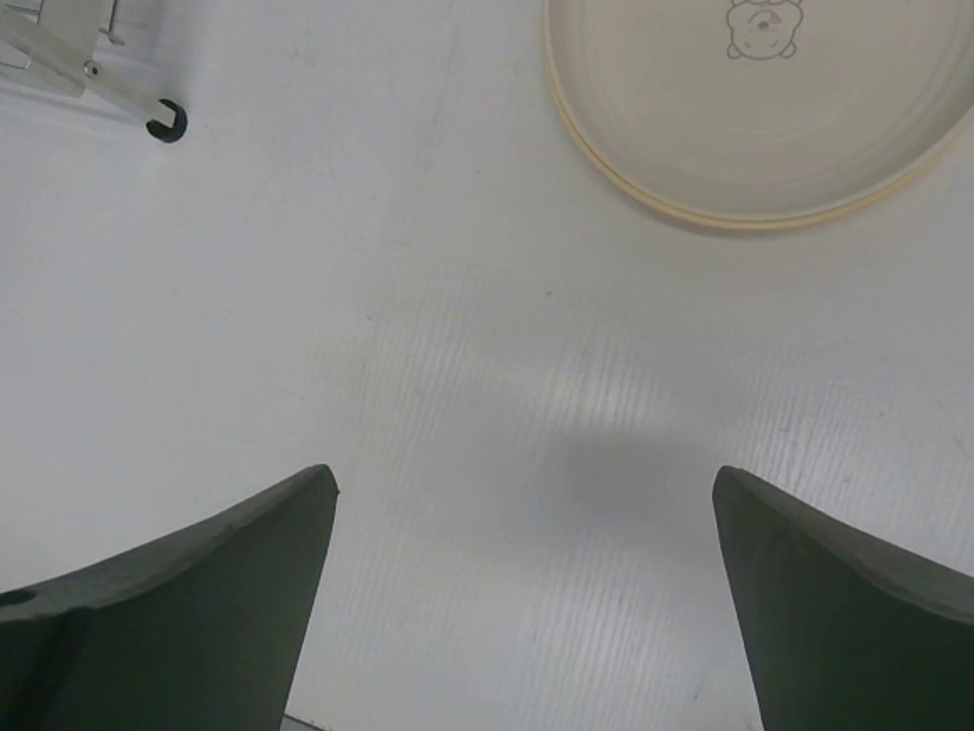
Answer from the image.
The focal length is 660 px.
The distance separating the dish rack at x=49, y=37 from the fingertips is 33 centimetres.
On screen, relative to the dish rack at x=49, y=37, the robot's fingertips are lower.
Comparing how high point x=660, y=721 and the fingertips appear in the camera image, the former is lower.
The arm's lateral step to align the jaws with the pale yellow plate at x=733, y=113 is 10 centimetres right.
